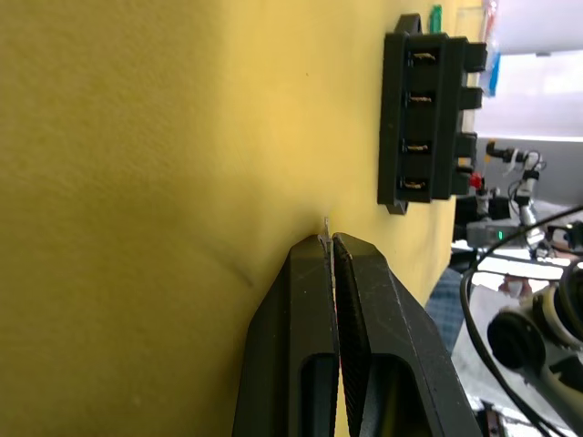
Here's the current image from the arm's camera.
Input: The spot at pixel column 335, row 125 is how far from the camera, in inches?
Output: 4.2 inches
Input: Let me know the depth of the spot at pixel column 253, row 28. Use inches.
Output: 2.8 inches
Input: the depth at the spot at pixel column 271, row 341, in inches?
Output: 2.5 inches
